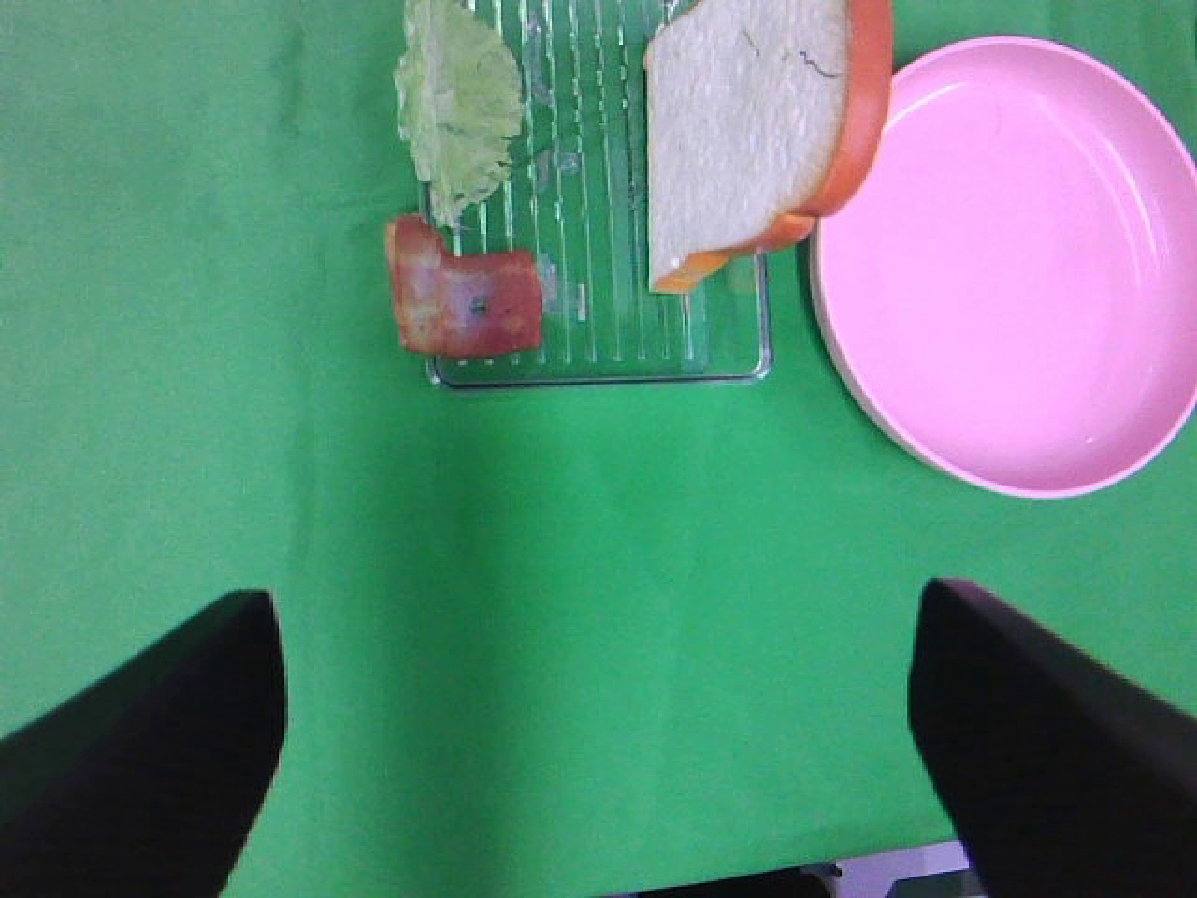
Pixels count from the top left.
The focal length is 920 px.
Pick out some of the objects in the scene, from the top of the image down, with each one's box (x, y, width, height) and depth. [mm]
1. bread slice: [645, 0, 249, 292]; 320 mm
2. green lettuce leaf: [395, 0, 129, 226]; 384 mm
3. pink plate: [814, 37, 383, 461]; 446 mm
4. reddish-brown meat slice: [385, 215, 157, 144]; 375 mm

